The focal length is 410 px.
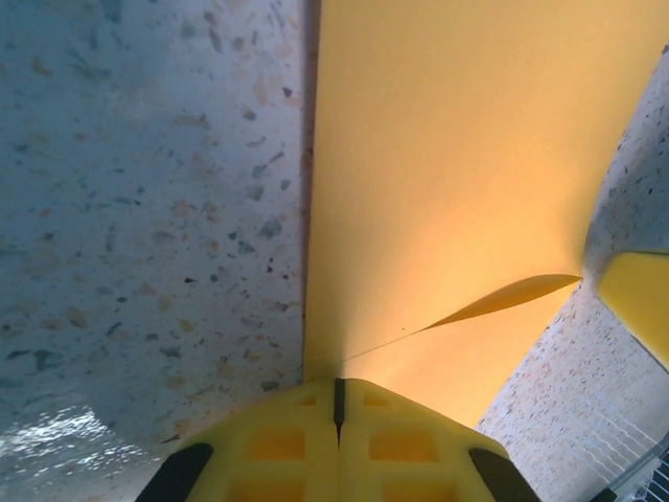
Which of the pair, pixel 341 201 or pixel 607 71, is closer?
pixel 341 201

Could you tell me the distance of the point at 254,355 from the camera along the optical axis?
76mm

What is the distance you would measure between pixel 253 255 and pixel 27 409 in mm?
39

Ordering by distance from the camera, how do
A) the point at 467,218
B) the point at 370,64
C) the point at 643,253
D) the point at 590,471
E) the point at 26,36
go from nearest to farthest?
the point at 26,36
the point at 370,64
the point at 467,218
the point at 643,253
the point at 590,471

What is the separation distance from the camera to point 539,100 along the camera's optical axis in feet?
0.281

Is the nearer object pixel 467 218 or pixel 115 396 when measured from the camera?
pixel 115 396

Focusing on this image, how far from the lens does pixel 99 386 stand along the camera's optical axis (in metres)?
0.062

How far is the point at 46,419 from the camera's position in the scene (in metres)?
0.060

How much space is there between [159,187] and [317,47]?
2.9cm

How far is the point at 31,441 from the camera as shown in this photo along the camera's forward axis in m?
0.061

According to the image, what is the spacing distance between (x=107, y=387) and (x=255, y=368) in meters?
0.025

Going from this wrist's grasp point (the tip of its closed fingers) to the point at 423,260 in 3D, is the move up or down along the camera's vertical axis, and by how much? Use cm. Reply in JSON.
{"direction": "up", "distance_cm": 3.2}

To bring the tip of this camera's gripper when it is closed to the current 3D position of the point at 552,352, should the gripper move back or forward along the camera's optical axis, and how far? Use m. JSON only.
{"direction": "forward", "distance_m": 0.066}

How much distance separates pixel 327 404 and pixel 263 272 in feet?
0.094

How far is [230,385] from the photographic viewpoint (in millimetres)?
77

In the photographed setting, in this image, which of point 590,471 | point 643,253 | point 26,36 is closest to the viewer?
point 26,36

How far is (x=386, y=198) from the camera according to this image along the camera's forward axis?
0.246 feet

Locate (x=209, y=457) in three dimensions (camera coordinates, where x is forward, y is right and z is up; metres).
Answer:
(0.060, -0.019, -0.031)

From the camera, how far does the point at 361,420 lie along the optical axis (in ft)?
0.232

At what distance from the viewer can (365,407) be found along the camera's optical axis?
7.6 centimetres

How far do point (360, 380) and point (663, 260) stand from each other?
8.9 centimetres

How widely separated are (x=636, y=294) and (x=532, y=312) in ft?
0.093

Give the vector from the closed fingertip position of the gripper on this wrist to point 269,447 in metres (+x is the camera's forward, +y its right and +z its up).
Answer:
(-0.021, -0.013, -0.001)

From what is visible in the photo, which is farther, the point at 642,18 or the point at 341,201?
the point at 642,18

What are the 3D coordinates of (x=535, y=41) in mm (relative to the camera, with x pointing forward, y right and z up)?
(77, 39, 40)

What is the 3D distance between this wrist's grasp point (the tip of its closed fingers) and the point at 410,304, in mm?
27

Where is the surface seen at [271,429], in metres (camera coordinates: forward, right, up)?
(0.070, -0.011, -0.031)
